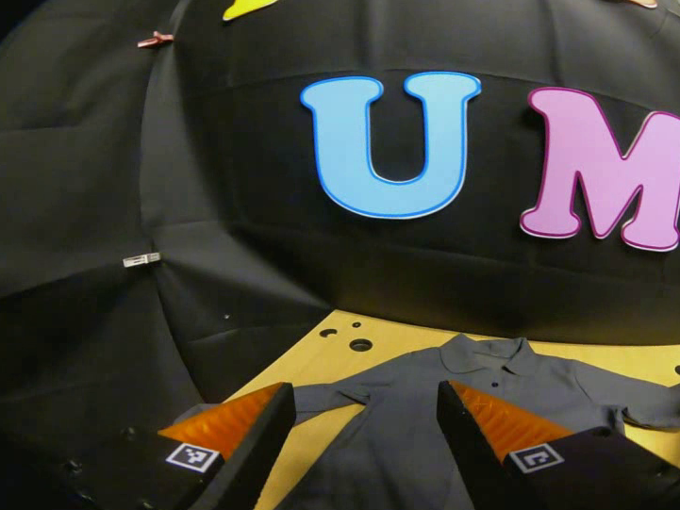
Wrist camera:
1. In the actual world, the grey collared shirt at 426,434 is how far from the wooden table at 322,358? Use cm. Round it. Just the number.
30
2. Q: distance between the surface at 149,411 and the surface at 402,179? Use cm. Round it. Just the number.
91
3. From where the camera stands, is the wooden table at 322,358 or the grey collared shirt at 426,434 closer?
grey collared shirt
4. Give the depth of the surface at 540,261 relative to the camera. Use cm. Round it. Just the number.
48
